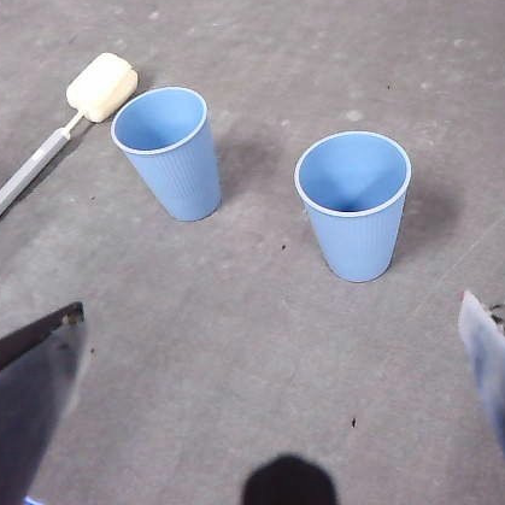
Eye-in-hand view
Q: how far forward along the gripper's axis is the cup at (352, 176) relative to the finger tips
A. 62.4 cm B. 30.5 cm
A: B. 30.5 cm
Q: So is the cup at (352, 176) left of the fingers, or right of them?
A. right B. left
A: A. right
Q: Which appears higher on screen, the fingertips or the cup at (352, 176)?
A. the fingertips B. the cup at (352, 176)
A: B. the cup at (352, 176)
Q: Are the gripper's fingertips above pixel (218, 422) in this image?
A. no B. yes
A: B. yes
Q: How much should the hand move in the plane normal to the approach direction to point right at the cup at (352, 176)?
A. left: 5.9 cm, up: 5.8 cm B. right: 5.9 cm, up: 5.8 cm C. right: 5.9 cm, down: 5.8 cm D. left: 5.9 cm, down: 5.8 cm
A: C. right: 5.9 cm, down: 5.8 cm
